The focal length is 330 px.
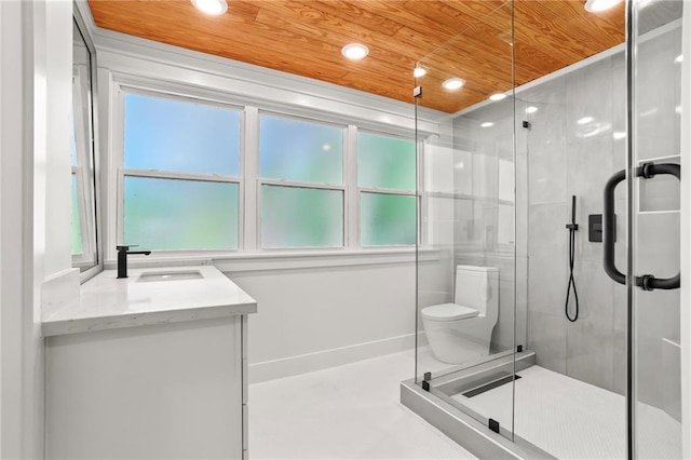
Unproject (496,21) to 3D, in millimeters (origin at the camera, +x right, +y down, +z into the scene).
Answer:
(890, -1234, 1958)

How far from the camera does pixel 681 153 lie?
80 cm

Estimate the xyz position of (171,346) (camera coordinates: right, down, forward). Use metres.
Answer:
(-0.52, 0.35, 0.99)

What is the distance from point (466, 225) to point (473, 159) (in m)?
0.48

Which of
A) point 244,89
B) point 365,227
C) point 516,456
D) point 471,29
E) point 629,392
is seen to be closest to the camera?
point 629,392

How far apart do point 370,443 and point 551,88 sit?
8.73ft

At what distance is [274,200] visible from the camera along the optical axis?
8.79 ft

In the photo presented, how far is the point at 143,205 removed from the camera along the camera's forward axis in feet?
7.44

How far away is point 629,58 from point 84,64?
237 centimetres

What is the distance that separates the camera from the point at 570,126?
239 cm

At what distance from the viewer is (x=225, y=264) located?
2.37 metres

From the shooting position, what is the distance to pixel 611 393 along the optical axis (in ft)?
7.16

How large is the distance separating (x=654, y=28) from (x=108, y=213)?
2.63 meters

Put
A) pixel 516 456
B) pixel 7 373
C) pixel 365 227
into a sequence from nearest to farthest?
1. pixel 7 373
2. pixel 516 456
3. pixel 365 227

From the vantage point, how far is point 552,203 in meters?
2.47

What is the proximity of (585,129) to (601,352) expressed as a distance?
154 centimetres

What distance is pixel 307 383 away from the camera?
2443mm

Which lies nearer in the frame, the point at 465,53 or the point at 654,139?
the point at 654,139

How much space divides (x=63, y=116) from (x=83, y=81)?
2.83 ft

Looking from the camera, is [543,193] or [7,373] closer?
[7,373]

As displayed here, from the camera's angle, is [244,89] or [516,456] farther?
[244,89]

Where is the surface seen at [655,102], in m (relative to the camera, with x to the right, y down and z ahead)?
(0.82, -0.34, 0.88)

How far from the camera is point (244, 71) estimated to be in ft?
8.06
